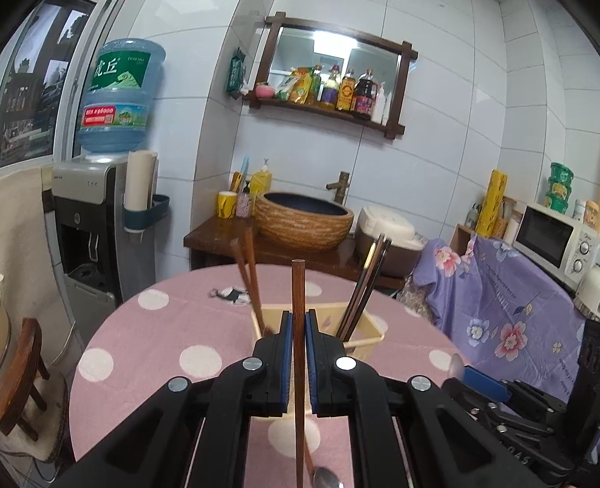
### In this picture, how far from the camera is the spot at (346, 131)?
105.4 cm

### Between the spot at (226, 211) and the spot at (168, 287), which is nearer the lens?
the spot at (168, 287)

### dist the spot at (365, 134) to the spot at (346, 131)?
9.5 cm

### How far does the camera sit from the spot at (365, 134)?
105.4 cm

